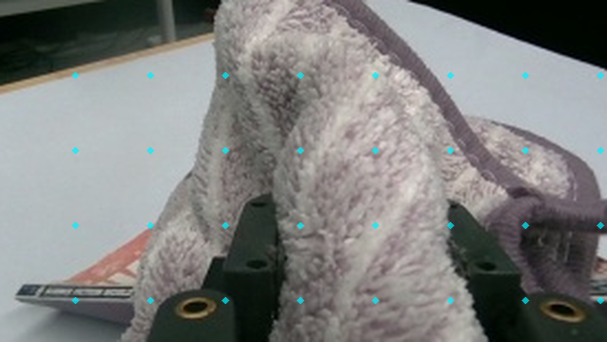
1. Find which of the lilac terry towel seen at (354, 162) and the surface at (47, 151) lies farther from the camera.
surface at (47, 151)
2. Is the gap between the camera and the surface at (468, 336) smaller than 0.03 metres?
No
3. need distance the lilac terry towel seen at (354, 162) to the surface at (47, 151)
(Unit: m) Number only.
0.275
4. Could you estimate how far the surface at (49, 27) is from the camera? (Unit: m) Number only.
1.900
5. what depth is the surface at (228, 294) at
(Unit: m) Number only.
0.073
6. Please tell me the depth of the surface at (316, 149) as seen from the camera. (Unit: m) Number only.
0.084
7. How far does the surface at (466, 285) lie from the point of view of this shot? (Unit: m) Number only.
0.072
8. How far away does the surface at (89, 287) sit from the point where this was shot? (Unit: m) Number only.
0.186
